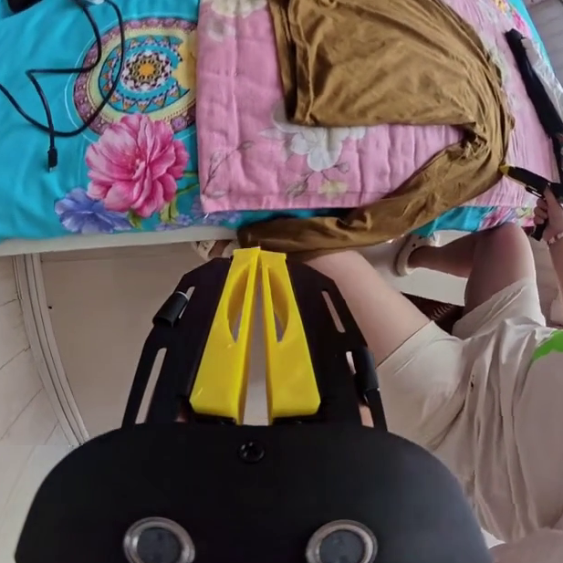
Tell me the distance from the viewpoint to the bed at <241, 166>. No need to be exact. 26 cm.
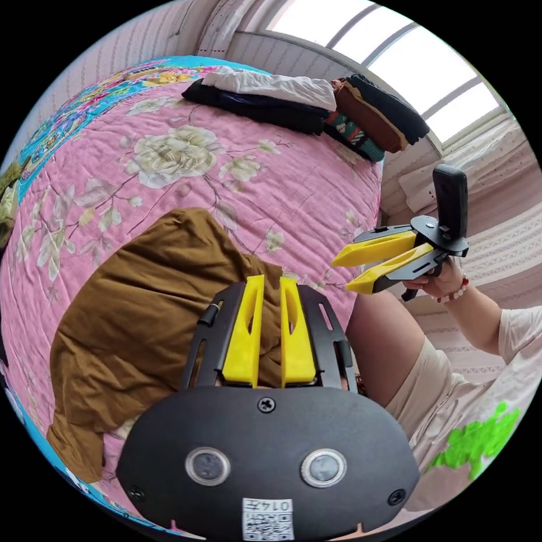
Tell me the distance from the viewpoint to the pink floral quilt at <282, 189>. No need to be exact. 26 cm.
